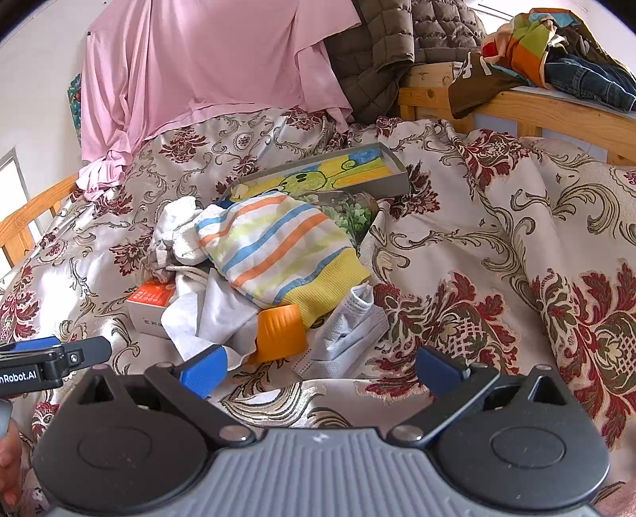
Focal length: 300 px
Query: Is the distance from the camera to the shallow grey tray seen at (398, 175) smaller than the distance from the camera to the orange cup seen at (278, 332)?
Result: nope
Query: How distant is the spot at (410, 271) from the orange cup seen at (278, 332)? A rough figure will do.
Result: ~17 cm
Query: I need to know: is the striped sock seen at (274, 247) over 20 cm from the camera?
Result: yep
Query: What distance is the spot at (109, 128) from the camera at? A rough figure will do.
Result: ~90 cm
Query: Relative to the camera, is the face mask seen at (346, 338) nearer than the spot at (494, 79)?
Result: yep
